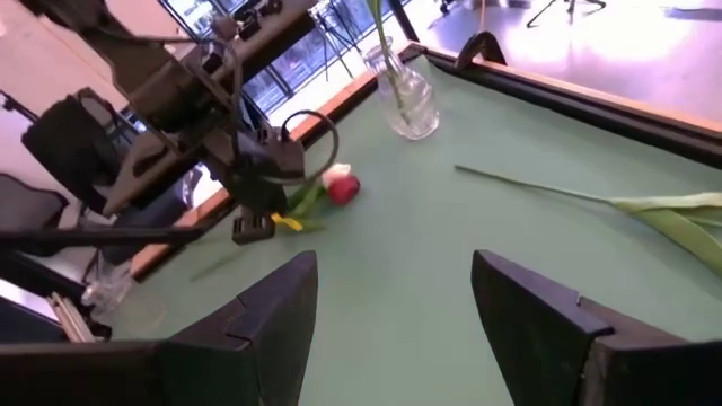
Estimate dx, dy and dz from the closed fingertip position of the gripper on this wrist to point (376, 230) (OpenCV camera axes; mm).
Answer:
(-1, 14, 326)

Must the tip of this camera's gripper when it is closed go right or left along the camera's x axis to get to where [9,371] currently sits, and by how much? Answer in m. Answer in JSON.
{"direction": "left", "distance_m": 0.044}

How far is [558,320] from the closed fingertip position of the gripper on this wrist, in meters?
0.049

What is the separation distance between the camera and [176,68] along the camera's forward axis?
35.8 cm

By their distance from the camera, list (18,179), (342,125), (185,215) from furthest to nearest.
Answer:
(18,179)
(185,215)
(342,125)

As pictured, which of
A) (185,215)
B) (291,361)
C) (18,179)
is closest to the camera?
(291,361)

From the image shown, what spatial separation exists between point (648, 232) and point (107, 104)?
2.506 m

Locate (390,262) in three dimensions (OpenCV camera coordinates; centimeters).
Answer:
(2.4, 6.3, 39.1)

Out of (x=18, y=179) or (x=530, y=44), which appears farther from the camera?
(x=18, y=179)

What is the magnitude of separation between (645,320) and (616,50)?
1900mm

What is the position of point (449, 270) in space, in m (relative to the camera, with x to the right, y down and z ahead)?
(0.077, 0.064, 0.346)

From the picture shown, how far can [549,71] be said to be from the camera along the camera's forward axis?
1.829 metres

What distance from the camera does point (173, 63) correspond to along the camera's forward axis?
0.359 meters

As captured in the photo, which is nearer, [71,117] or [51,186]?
[71,117]

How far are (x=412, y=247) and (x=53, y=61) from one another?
313.1 cm

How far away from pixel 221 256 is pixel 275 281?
1.804 ft

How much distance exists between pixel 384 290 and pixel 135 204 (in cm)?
85.5

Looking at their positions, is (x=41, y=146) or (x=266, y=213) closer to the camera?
(x=266, y=213)

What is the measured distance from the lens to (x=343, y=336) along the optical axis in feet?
1.188

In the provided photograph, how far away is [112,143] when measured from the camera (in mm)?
2006

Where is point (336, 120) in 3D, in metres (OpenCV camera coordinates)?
(-0.059, -0.155, 0.687)

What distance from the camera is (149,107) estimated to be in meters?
0.348

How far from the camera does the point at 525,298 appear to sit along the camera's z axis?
7.8cm

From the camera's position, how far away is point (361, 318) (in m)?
0.365

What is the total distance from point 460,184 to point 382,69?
0.179 metres

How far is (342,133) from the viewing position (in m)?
0.641

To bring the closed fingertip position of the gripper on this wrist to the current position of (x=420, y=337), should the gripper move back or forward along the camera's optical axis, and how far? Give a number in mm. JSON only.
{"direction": "forward", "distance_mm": 208}
